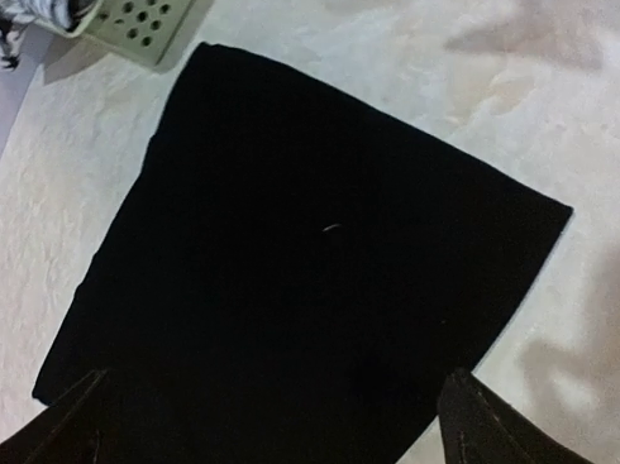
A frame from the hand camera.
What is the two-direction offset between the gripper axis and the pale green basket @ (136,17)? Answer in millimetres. 108mm to the left, then 72mm up
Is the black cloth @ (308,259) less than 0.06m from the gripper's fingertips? no
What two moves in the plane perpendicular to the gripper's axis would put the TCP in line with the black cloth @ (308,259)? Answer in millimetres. 15mm to the right, then 45mm down
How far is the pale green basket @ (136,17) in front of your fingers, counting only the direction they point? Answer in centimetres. roughly 25.7cm
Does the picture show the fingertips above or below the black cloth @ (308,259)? below
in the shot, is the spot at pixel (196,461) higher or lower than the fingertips lower
